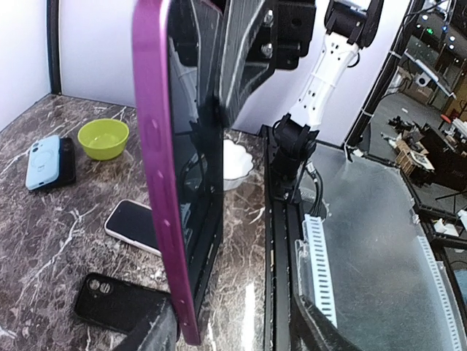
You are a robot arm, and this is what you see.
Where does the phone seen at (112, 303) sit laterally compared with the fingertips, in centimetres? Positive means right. -16.2
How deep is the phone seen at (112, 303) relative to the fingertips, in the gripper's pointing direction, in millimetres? 132
